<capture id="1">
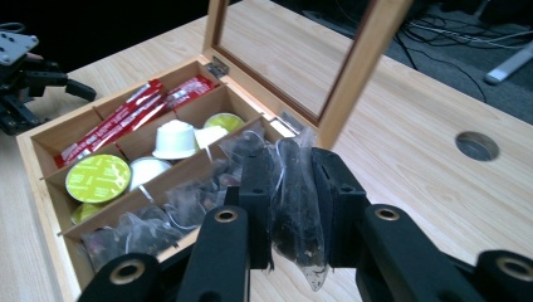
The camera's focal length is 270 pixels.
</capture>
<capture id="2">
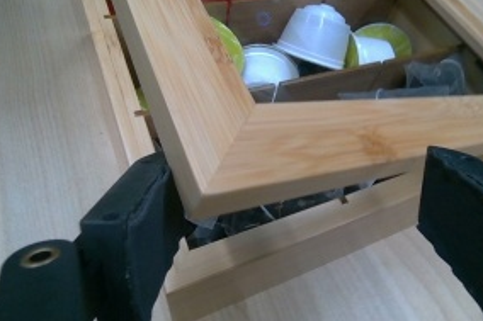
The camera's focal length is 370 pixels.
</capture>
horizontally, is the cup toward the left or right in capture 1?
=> left
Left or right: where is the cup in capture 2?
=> right
